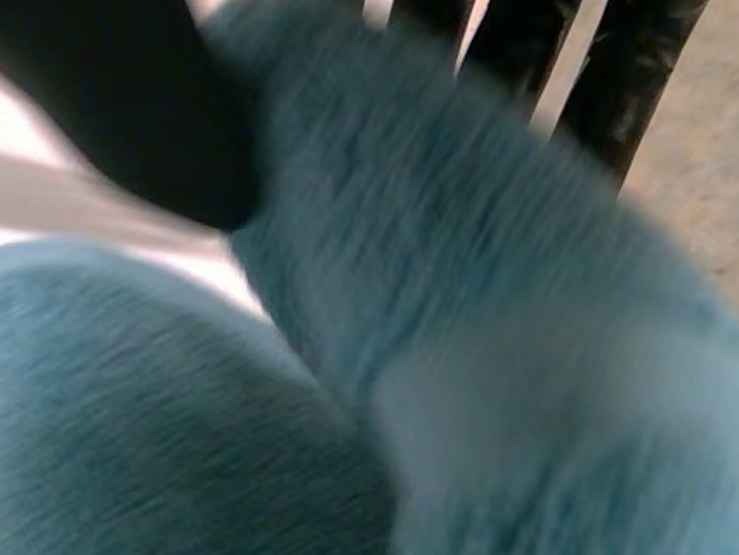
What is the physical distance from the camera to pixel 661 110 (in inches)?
24.76

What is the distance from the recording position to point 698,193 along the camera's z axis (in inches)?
23.61

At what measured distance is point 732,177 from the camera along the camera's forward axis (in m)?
0.58

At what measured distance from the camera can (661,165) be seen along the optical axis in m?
0.62

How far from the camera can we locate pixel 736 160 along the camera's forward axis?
582mm

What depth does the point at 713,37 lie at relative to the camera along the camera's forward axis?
604 mm
